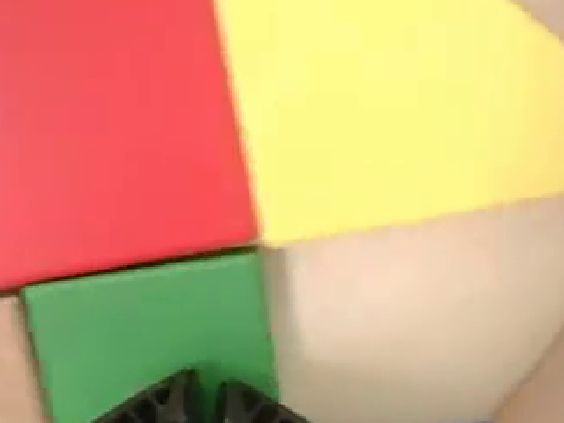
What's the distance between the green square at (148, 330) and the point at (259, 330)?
17 millimeters
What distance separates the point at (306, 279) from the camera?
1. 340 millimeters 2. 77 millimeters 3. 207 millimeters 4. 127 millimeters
4
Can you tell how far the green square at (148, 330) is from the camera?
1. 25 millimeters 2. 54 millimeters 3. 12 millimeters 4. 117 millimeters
4
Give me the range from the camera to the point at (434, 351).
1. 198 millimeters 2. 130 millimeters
2
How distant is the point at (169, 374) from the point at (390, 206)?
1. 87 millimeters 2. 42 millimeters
2
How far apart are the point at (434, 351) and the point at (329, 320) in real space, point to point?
19 millimeters
